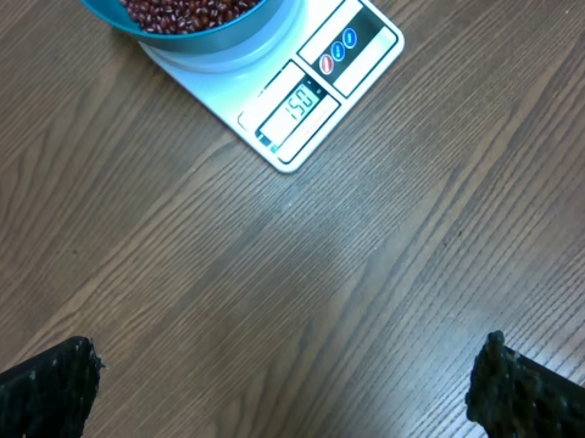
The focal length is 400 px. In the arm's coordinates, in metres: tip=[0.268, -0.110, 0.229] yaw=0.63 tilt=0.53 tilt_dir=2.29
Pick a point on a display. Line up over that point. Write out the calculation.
Display: at (301, 104)
Spot straight below the gripper: (303, 279)
Error right in the image ≈ -0.002 m
Error up in the image ≈ 0.143 m
Image right, in the arm's axes = (cos(yaw), sin(yaw)) = (cos(0.63), sin(0.63)) = (0.808, 0.589)
Image up, in the arm's axes = (-sin(yaw), cos(yaw)) = (-0.589, 0.808)
Move = error right × image right + error up × image up = -0.002 × (0.808, 0.589) + 0.143 × (-0.589, 0.808) = (-0.086, 0.114) m
New position = tip + move = (0.268, -0.110) + (-0.086, 0.114) = (0.182, 0.004) m
Distance to move = √((-0.086)² + 0.114²) = 0.143 m
Lined up already (within 0.02 m)? 0.143 ≥ 0.02, so no
